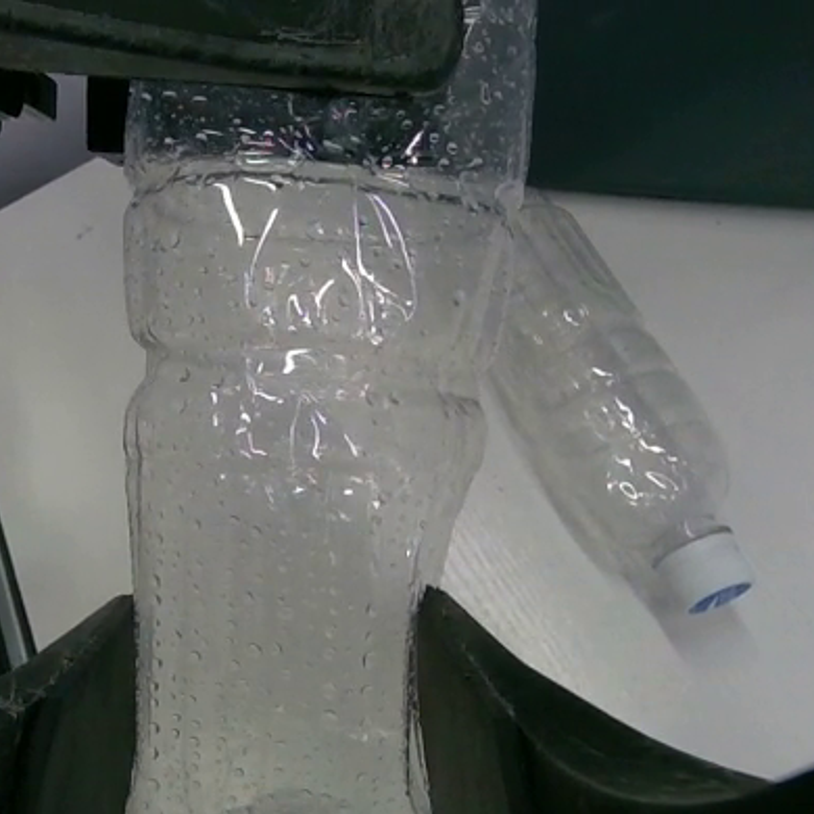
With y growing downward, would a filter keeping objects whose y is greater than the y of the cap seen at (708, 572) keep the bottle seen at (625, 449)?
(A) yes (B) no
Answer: (B) no
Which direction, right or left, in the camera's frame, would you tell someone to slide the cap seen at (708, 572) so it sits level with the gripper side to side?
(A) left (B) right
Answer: (A) left
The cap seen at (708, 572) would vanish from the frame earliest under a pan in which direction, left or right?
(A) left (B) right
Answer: (A) left
